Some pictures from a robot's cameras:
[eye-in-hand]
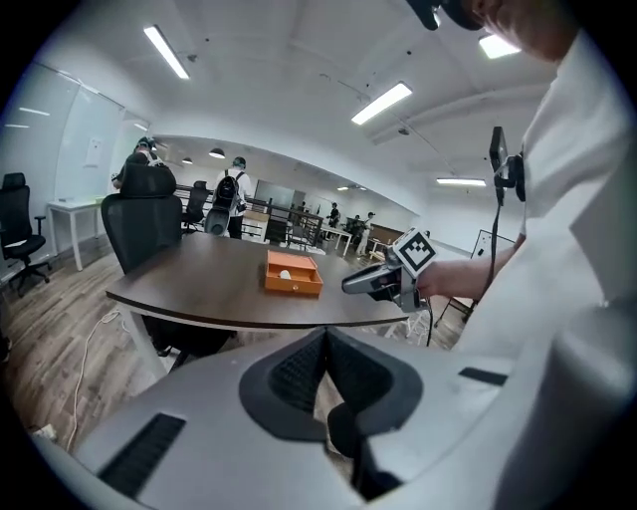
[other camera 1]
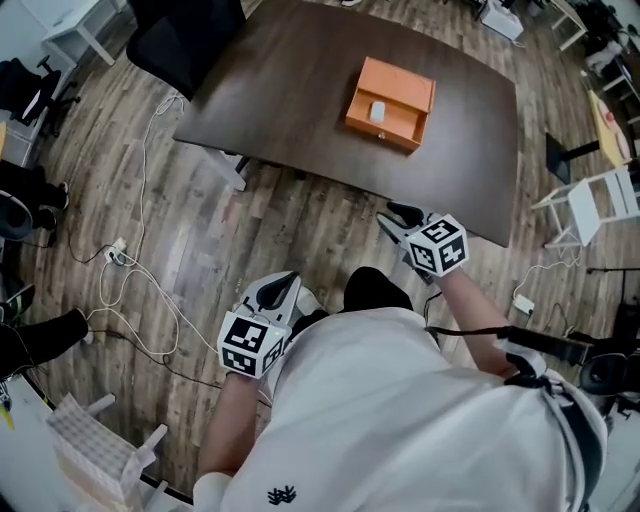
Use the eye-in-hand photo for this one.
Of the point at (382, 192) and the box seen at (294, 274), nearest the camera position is the box seen at (294, 274).
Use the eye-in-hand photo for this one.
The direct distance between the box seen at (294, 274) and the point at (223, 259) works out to thirty-six centimetres.
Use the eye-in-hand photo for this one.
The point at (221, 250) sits seventy-six centimetres from the camera.
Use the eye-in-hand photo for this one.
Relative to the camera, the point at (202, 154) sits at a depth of three hundred fifty centimetres.
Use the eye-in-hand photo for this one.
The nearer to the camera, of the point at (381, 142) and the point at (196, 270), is the point at (196, 270).
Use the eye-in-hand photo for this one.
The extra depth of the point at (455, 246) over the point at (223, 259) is two hundred seventy centimetres.
